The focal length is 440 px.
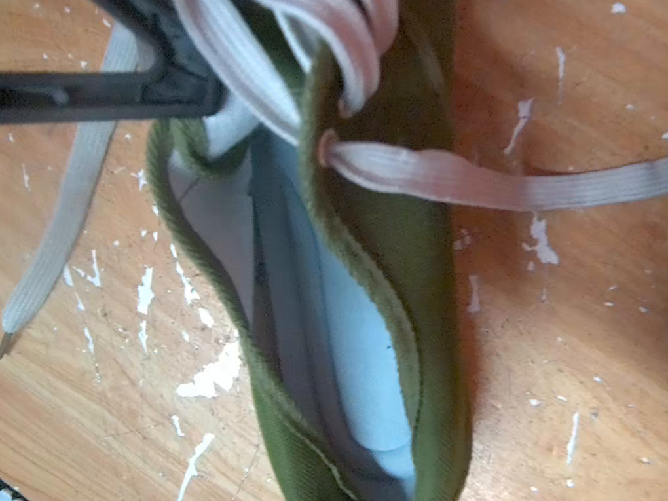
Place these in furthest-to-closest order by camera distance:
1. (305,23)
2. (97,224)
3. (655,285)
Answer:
(97,224), (655,285), (305,23)

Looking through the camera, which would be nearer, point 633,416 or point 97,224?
point 633,416

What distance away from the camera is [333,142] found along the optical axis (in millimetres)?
104

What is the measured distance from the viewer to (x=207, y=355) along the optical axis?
220mm

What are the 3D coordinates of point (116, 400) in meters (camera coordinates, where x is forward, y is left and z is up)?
(0.241, 0.101, -0.069)

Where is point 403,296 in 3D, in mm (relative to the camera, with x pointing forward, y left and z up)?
(117, -19, -12)

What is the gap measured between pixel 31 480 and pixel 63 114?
0.222m

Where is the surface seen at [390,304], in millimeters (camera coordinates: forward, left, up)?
(115, -16, -13)

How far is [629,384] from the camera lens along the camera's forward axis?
0.486 feet

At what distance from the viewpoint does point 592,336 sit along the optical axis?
0.504ft

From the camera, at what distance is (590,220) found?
0.153m

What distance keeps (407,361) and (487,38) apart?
0.399ft

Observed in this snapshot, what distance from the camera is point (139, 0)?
0.370 ft

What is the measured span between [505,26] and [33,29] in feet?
0.707

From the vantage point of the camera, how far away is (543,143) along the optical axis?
0.160m

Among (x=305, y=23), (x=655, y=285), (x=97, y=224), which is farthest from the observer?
(x=97, y=224)

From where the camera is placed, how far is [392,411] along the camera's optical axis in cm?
17.0

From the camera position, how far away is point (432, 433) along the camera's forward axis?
12.5cm

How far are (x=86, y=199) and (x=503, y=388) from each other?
0.207 metres

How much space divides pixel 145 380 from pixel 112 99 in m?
0.151

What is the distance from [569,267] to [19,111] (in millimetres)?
165

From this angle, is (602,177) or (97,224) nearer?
(602,177)

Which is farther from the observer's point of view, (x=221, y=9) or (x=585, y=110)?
(x=585, y=110)
